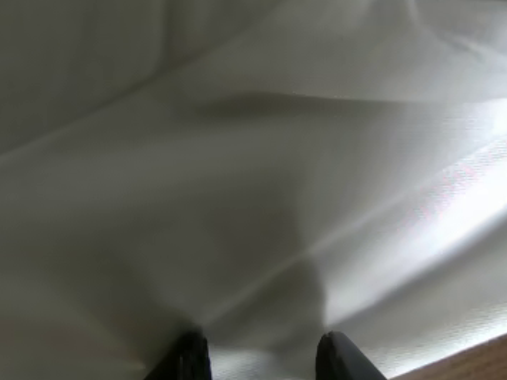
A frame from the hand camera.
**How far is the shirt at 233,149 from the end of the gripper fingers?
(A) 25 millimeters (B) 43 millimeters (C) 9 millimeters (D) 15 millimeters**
(B)

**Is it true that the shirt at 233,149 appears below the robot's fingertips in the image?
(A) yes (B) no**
(B)

